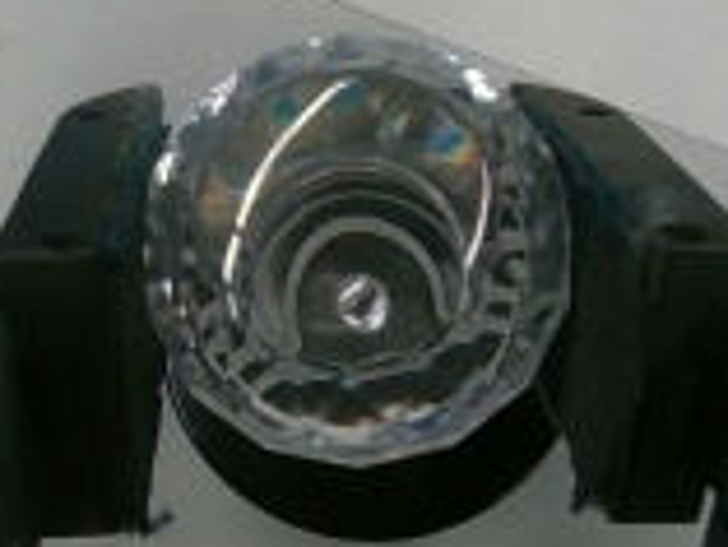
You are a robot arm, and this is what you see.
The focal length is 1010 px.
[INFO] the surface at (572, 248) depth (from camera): 9.8 cm
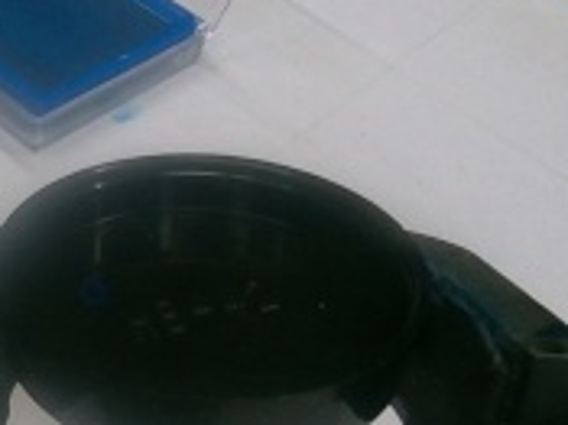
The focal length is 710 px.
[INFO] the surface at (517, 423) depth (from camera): 7.7 cm
